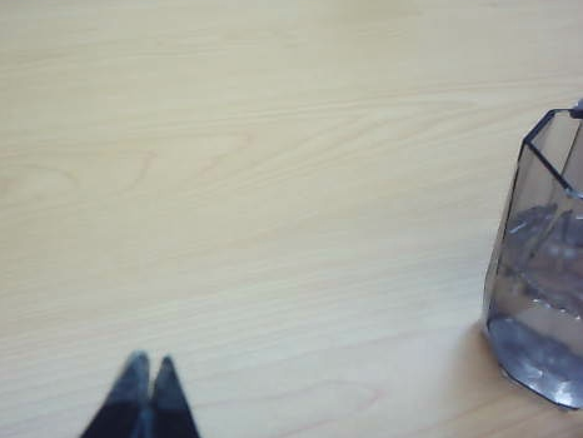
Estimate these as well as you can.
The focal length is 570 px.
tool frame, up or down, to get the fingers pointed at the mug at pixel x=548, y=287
down
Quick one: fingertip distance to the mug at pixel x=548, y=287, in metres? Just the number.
0.182
